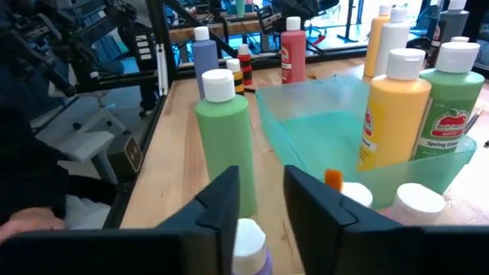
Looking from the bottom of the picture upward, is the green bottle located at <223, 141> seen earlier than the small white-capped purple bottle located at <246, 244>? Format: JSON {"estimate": "no"}
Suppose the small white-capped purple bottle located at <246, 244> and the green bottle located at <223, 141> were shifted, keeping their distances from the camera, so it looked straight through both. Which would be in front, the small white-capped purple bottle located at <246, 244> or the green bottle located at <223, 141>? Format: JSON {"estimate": "the small white-capped purple bottle"}
